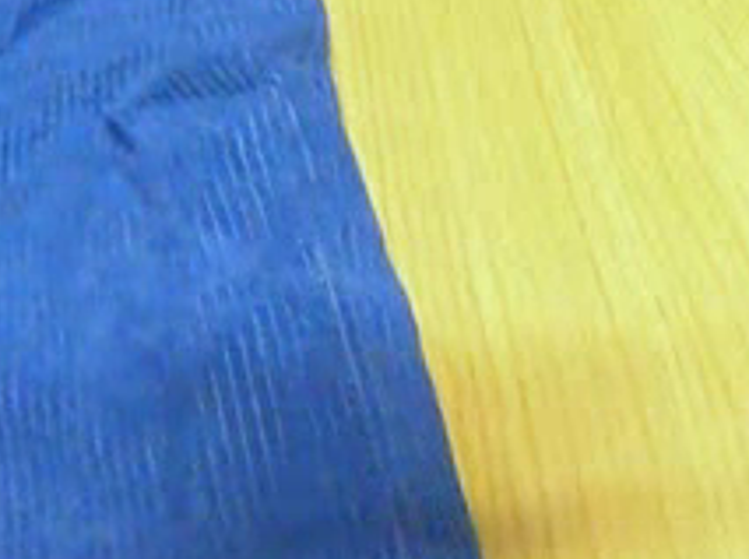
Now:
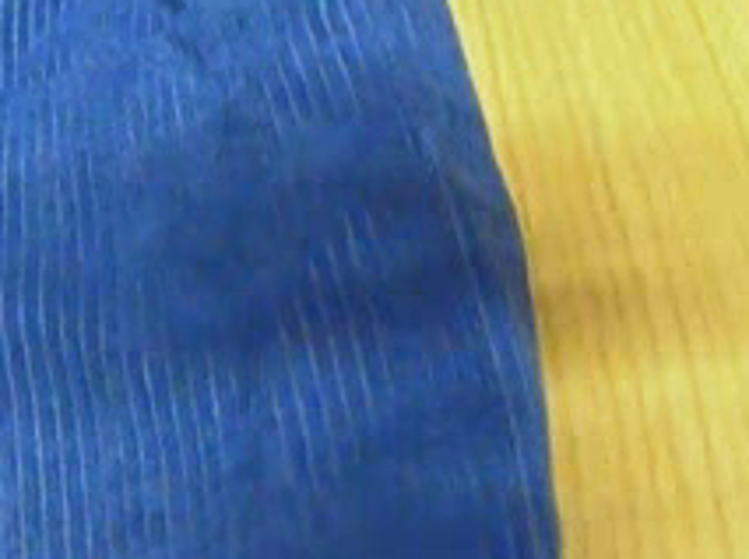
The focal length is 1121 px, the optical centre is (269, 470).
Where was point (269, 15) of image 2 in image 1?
[200, 154]
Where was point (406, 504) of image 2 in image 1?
[301, 534]
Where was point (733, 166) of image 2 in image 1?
[575, 264]
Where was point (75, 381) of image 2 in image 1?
[38, 447]
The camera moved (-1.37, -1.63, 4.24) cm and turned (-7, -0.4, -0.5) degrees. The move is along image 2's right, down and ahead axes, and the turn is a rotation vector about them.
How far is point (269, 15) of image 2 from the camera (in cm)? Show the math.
In image 1: (200, 154)
Lens distortion: too large to triangulate
Depth ≈ 20.1 cm
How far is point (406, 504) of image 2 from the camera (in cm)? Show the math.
In image 1: (301, 534)
Lens distortion: too large to triangulate
Depth ≈ 15.7 cm
